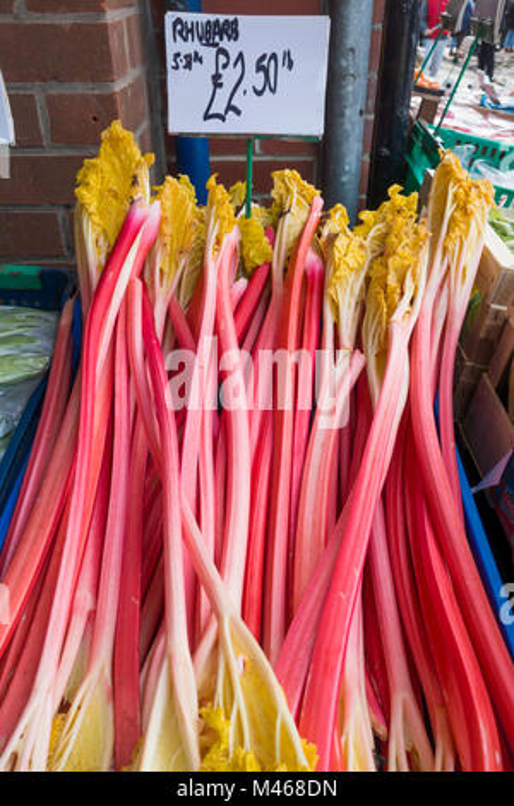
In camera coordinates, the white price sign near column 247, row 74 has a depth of 91 cm.
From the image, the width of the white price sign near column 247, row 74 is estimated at 19 cm.
